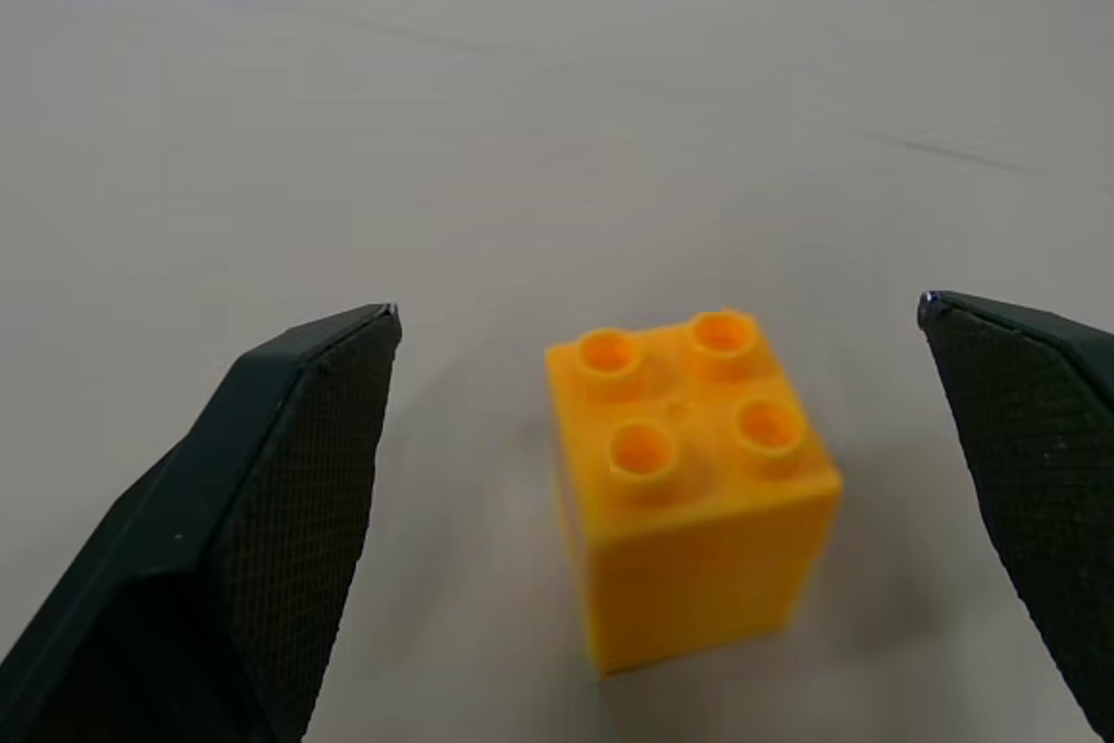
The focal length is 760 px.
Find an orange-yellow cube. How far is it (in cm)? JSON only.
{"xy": [687, 484], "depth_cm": 9.1}
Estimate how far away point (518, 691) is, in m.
0.103
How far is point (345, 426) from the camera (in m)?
0.081
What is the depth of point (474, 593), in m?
0.111
